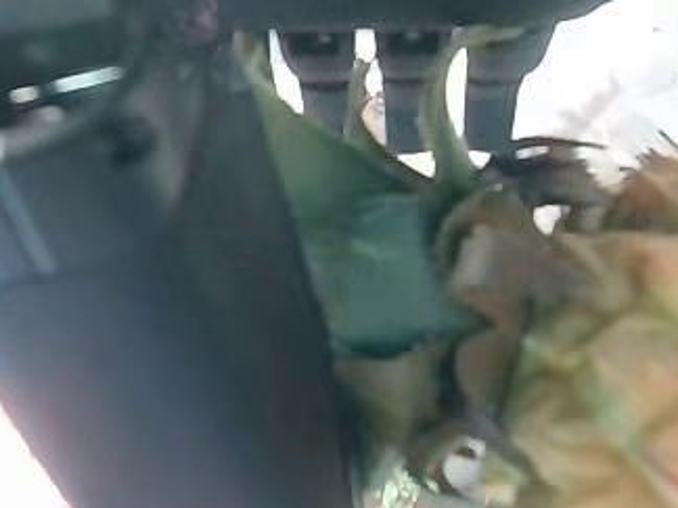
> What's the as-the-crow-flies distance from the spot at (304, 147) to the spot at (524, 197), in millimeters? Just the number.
54
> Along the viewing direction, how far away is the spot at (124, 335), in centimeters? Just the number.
7.0
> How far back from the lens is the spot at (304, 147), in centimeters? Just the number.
10.9
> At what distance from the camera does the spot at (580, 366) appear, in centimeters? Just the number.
11.8
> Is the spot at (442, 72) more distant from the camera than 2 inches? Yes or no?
yes
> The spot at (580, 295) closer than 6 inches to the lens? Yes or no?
yes
